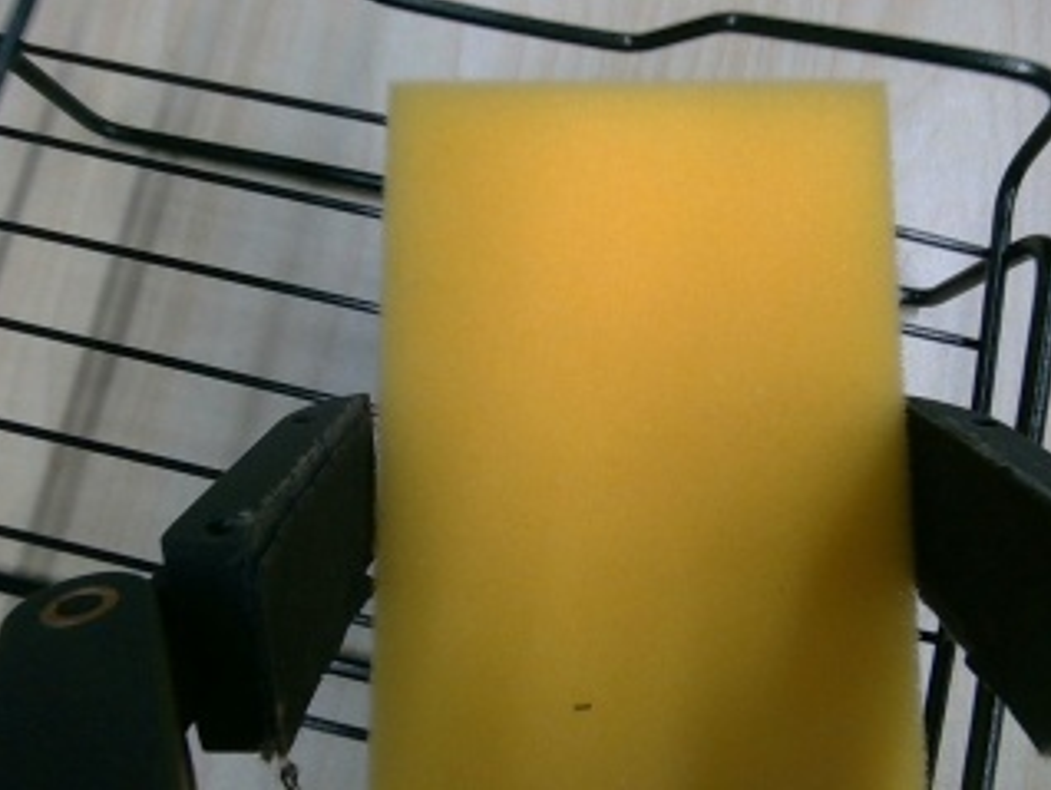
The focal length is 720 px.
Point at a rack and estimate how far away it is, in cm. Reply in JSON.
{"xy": [107, 477], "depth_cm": 15.4}
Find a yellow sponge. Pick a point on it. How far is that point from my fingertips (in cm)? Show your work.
Where the fingertips would meet: pixel (630, 441), depth ≈ 11.4 cm
Yellow sponge: pixel (649, 583), depth ≈ 9.0 cm
Forward = object depth - fingertip depth = 9.0 - 11.4 = -2.4 cm
Right of the fingertips ≈ 0.1 cm
Down from the fingertips ≈ 1.6 cm
Straight-line distance = √(forward² + right² + down²) = √((-2.4)² + 0.1² + 1.6²) = 2.9 cm
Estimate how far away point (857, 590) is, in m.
0.09
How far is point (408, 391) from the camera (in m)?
0.09
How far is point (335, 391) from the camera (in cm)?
15.7
